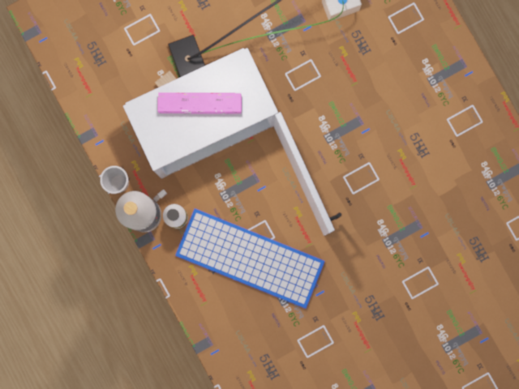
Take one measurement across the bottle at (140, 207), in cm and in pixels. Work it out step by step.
Actual size ~ 8.1 cm
Endpoints: (130, 227), (146, 196)
Apparent size = sqrt((146 - 130)**2 + (227 - 196)**2) = 35 px
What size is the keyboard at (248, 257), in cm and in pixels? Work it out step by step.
Actual size ~ 35.4 cm
Endpoints: (185, 232), (314, 284)
Apparent size = sqrt((314 - 185)**2 + (284 - 232)**2) = 139 px
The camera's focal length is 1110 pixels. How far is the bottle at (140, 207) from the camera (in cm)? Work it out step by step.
Distance from the camera = focal length * actual size / apparent size = 1110 * 8.1 / 35 = 256.9 cm
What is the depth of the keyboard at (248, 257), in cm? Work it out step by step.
Distance from the camera = focal length * actual size / apparent size = 1110 * 35.4 / 139 = 282.7 cm
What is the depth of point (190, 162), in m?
2.847
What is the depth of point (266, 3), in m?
2.892
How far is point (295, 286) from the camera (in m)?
2.826
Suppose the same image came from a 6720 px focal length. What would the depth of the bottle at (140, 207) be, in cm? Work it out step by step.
Distance from the camera = focal length * actual size / apparent size = 6720 * 8.1 / 35 = 1555.2 cm
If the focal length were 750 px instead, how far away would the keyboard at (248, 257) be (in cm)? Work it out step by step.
Distance from the camera = focal length * actual size / apparent size = 750 * 35.4 / 139 = 191.0 cm
